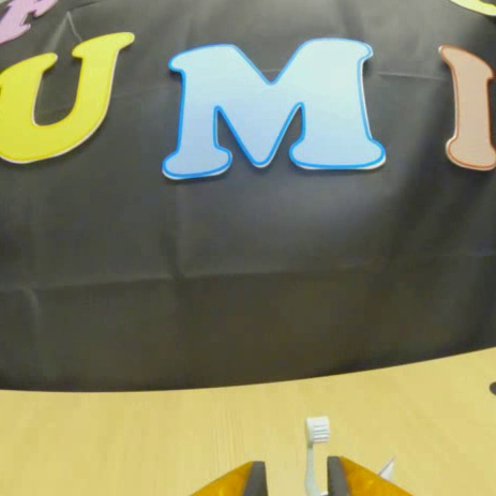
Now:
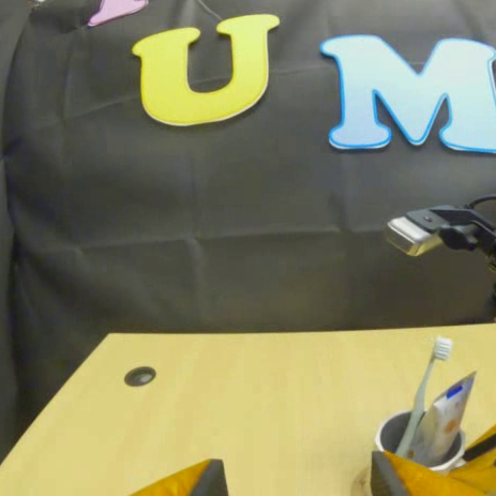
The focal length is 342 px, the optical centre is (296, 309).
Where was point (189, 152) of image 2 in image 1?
[27, 192]
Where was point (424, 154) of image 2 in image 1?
[272, 178]
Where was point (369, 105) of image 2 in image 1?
[209, 125]
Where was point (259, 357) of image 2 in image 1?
[89, 419]
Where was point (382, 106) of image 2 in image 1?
[225, 125]
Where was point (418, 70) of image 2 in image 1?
[271, 78]
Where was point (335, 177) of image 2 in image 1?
[169, 213]
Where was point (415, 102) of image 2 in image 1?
[262, 116]
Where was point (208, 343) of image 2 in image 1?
[45, 402]
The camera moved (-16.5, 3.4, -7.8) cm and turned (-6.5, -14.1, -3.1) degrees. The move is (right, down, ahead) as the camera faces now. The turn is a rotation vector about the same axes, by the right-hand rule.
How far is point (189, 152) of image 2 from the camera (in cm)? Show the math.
In image 1: (27, 192)
Lens distortion: too large to triangulate
Depth: about 64.8 cm
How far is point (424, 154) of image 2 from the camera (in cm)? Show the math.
In image 1: (272, 178)
Lens distortion: too large to triangulate
Depth: about 64.0 cm
